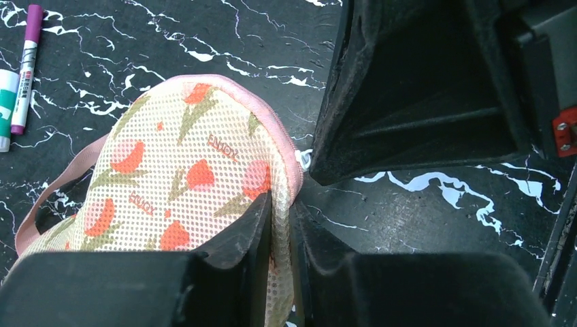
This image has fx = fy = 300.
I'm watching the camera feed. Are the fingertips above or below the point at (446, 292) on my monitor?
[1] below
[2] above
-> [2]
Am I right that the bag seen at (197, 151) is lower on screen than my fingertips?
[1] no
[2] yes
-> [1]
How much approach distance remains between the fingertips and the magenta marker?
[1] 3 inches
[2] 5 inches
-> [2]
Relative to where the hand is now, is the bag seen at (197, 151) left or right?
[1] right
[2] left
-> [2]
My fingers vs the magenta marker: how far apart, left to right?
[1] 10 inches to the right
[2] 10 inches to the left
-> [2]
